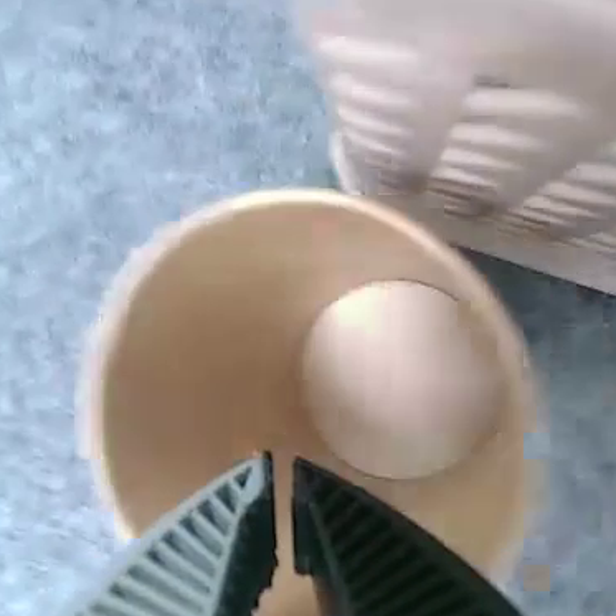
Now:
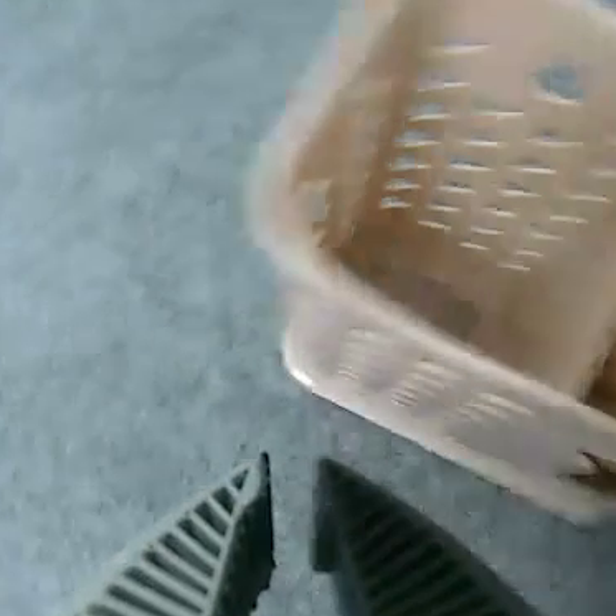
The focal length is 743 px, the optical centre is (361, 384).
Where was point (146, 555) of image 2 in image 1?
on the gripper
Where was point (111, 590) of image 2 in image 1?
on the gripper
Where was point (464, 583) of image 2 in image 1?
on the gripper
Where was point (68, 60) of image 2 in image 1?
out of view
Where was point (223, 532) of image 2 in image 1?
on the gripper
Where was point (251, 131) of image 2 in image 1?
out of view
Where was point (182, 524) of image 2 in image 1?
on the gripper
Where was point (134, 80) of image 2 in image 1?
out of view
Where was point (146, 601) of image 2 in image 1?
on the gripper
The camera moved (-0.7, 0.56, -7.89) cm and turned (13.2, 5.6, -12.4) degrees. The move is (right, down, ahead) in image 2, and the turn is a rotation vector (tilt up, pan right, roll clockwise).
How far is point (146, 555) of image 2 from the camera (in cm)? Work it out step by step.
In image 1: it moves with the camera, so can't triangulate
Depth by eye ≈ 10.3 cm
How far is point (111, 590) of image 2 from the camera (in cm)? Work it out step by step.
In image 1: it moves with the camera, so can't triangulate
Depth by eye ≈ 9.6 cm
